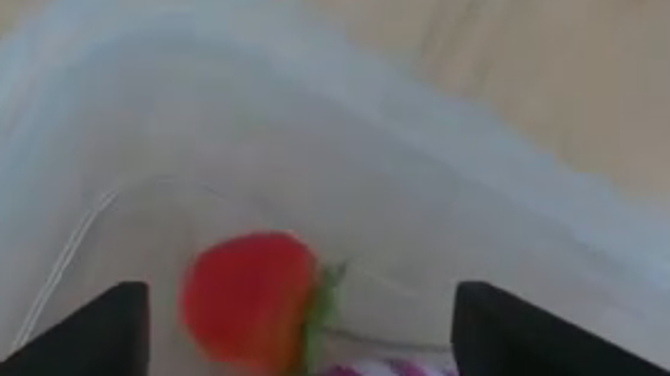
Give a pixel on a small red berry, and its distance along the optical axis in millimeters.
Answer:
(254, 301), 144 millimeters

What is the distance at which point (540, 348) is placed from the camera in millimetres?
85

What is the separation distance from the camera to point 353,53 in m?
0.163

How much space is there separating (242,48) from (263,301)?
51 mm

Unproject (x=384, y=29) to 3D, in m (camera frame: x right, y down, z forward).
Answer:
(0.010, -0.034, 0.165)

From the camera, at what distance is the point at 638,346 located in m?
0.183

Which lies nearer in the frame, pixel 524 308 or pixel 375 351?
pixel 524 308

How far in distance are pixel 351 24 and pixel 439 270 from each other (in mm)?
55

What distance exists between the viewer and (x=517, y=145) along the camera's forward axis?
17.4 cm

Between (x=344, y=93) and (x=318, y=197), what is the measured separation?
0.023 m

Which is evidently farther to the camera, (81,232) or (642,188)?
(642,188)

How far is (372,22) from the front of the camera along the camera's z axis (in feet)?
0.539

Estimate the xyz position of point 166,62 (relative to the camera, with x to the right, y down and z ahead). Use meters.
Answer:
(-0.034, -0.025, 0.150)

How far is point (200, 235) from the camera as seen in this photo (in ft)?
0.495

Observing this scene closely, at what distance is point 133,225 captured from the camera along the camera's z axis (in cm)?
14.7

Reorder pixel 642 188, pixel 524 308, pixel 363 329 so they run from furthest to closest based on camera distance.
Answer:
pixel 642 188, pixel 363 329, pixel 524 308

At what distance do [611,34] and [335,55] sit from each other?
0.067 meters

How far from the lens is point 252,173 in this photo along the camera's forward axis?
0.155 metres
